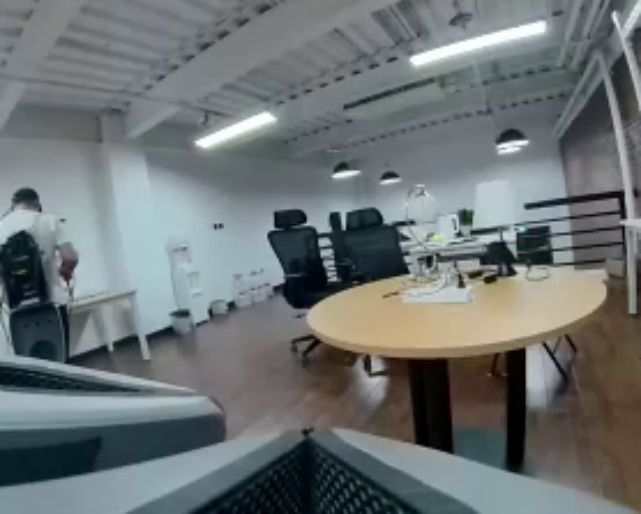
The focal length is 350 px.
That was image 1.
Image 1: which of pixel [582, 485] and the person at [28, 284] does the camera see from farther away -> person at [28, 284]
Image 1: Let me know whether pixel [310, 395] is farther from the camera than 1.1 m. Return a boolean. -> True
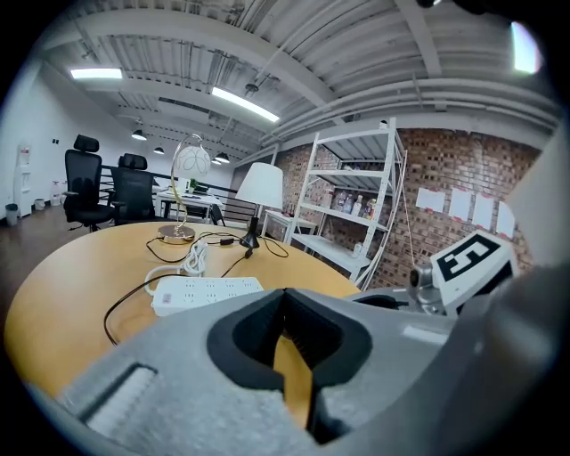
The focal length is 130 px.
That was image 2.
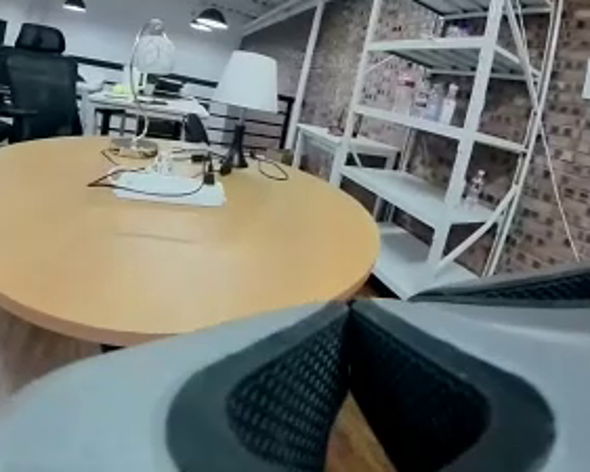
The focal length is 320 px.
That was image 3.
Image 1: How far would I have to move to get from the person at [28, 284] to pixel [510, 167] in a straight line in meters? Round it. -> 6.1
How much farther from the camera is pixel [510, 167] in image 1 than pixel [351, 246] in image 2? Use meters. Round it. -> 3.4
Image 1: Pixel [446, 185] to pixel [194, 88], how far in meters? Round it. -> 4.1
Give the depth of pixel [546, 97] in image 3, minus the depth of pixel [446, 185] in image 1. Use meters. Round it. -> -4.2
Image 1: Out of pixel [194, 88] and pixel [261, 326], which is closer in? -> pixel [194, 88]
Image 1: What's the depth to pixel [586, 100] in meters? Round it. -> 4.1
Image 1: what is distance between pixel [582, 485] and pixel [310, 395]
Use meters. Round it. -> 1.6
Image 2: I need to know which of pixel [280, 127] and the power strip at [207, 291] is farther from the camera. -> pixel [280, 127]
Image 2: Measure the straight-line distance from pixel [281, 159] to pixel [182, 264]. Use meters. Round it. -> 3.6
